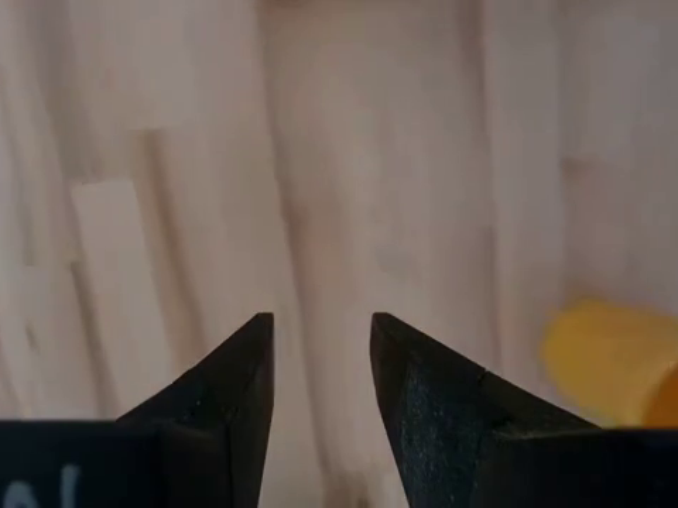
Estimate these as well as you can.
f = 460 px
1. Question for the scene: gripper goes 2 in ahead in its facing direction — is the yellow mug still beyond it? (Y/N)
Y
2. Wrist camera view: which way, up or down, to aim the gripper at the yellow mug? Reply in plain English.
Needs to go down.
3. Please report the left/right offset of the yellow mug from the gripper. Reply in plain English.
Looks like 6.6 in to the right.
